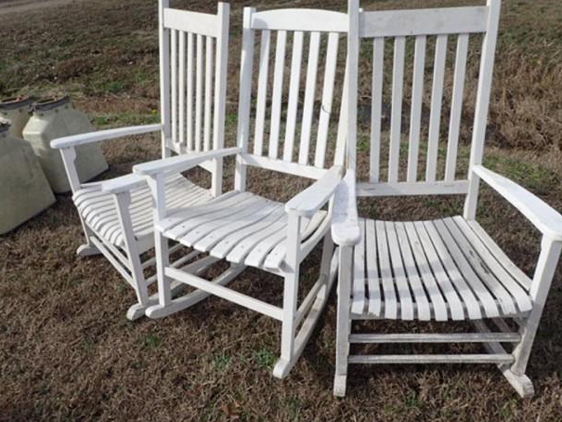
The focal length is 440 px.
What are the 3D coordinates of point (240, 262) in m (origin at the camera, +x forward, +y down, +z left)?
(1.46, 0.17, 0.14)

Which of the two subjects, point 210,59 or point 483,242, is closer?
point 483,242

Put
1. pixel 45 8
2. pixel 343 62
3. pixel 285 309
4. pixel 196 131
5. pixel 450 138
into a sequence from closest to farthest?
1. pixel 285 309
2. pixel 450 138
3. pixel 196 131
4. pixel 343 62
5. pixel 45 8

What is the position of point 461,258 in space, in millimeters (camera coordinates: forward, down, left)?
(1612, 175, -659)

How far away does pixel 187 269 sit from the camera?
2123mm

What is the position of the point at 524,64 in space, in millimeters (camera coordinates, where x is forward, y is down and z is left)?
(4650, -1549, -2577)

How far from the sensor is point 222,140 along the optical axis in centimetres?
216

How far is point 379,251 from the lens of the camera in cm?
169

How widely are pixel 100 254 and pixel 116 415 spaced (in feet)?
3.55

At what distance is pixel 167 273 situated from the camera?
6.00ft

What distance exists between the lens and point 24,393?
1651mm

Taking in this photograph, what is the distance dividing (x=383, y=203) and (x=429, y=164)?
1.02 meters

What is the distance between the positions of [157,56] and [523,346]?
8.25m

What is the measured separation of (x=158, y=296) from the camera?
204 cm

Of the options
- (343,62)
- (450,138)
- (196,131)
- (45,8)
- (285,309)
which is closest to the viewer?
(285,309)

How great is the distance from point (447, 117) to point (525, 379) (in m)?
3.64

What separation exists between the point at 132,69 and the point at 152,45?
1.35 meters

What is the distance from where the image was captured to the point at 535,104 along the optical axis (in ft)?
13.9

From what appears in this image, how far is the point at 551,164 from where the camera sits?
11.4 ft

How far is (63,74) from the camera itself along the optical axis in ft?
25.0

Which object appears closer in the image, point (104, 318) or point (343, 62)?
point (104, 318)

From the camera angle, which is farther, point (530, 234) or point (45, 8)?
point (45, 8)

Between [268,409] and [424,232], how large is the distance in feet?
3.01
